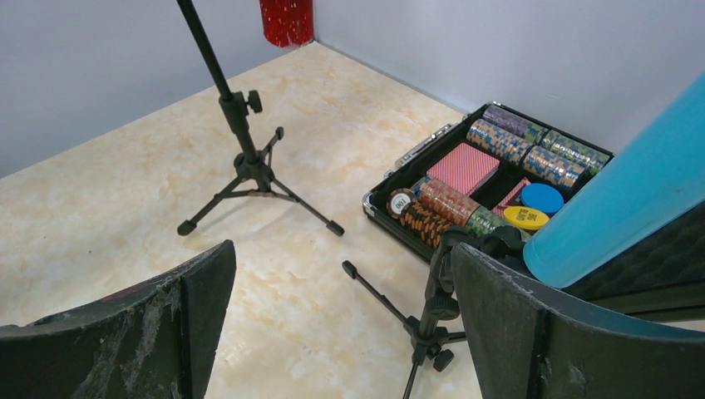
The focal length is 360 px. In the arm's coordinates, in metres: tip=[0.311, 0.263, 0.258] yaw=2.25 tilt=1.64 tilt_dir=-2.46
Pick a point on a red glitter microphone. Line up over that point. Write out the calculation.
Red glitter microphone: pixel (287, 16)
Where the gripper would land: below the picture
Gap right in the picture ≈ -0.045 m
Gap up in the picture ≈ 0.199 m
Picture right, in the arm's axes = (cos(yaw), sin(yaw)) = (cos(2.25), sin(2.25)) = (-0.628, 0.778)
Picture up, in the arm's axes = (-sin(yaw), cos(yaw)) = (-0.778, -0.628)
Move = gap right × picture right + gap up × picture up = -0.045 × (-0.628, 0.778) + 0.199 × (-0.778, -0.628) = (-0.127, -0.160) m
New position = tip + move = (0.311, 0.263) + (-0.127, -0.160) = (0.184, 0.103) m
Length of the move = √((-0.127)² + (-0.160)²) = 0.204 m
Lined up before moving (within 0.02 m)? 0.204 ≥ 0.02, so no
